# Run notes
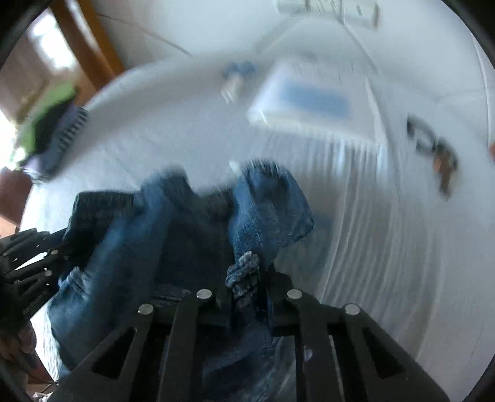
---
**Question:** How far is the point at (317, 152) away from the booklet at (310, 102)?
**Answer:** Somewhere around 8.3 cm.

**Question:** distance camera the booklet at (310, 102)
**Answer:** Maybe 21.2 cm.

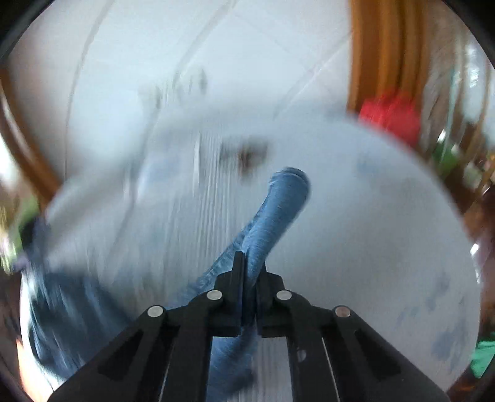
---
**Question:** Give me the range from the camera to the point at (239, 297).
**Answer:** Depth: 8.0 cm.

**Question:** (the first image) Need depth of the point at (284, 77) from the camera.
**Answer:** 23.8 cm from the camera.

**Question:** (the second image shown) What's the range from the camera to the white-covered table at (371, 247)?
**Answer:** About 25.8 cm.

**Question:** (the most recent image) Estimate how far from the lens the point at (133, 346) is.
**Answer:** The camera is 4.8 cm from the point at (133, 346).

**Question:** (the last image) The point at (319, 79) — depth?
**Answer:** It's 59.5 cm away.

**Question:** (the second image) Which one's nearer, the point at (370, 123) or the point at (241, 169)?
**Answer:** The closer one is the point at (241, 169).

